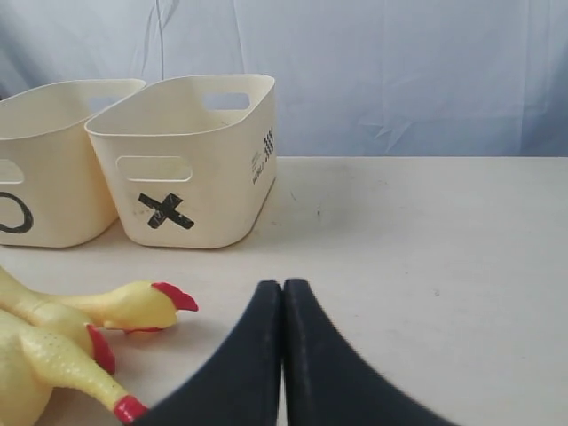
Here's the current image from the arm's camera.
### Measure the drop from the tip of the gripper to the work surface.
19.5 cm

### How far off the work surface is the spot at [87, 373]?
6.1 cm

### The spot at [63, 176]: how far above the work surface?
9.2 cm

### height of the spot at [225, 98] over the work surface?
10.0 cm

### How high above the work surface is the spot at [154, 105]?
11.6 cm

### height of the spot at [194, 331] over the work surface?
0.0 cm

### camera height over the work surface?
28.1 cm

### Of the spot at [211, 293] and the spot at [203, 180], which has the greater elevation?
the spot at [203, 180]

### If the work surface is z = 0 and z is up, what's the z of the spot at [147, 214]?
5.1 cm

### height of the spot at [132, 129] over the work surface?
10.8 cm

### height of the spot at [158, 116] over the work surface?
10.1 cm

